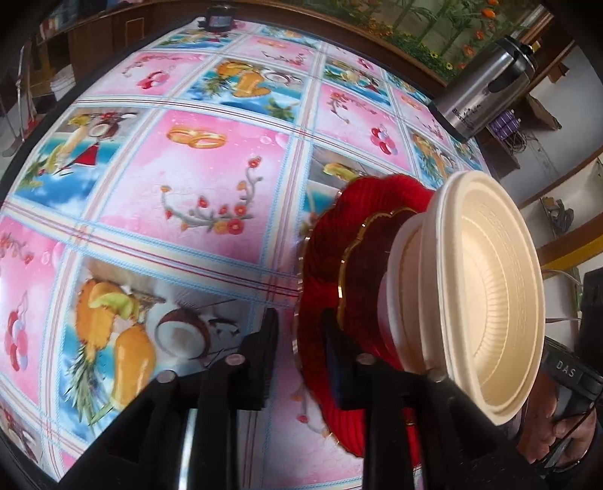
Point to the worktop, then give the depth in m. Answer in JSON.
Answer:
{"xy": [196, 181], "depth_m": 0.151}

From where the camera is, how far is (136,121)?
5.87 inches

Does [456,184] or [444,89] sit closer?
[456,184]

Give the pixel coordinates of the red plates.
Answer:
(336,263)

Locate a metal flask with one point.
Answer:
(486, 87)

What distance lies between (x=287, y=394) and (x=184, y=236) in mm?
118

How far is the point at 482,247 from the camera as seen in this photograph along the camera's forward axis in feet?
0.45

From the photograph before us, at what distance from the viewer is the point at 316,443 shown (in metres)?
0.11

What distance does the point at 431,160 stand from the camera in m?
0.28

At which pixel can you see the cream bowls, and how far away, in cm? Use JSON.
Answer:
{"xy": [486, 287], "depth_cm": 13.6}

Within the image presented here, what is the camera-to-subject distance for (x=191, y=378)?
68mm

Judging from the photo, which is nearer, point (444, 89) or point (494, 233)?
point (494, 233)

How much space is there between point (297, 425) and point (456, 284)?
122 millimetres

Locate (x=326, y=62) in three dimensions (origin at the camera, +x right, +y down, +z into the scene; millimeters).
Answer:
(44, -337, 304)

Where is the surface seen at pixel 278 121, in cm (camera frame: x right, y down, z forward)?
(-2.2, -12.9, 20.0)

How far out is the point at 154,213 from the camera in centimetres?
13.3

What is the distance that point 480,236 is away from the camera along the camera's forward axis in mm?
133

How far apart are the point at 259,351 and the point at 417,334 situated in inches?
2.48

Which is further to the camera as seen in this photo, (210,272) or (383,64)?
(383,64)

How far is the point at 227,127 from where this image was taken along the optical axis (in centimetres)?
17.8

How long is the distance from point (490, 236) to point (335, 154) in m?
0.16
